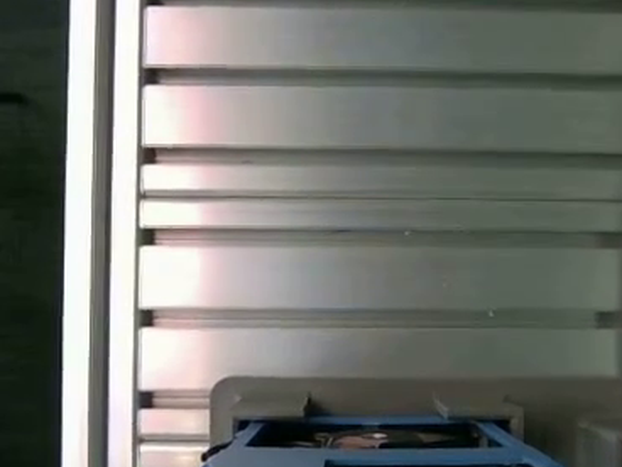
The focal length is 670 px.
Estimate depth: point (169,432). Reply in plain English.
Point (169,432) sits about 32.3 cm away.
Distance from point (81,464) to point (452,308)? Reply in plain English.
About 19.5 cm, straight-line.
Point (158,120) to point (264,461), how far? Reply in plain English.
I get 20.2 cm.
I need to know if point (264,461) is closer than 25 cm to the camera. Write 1 for yes and 0 for no.
1
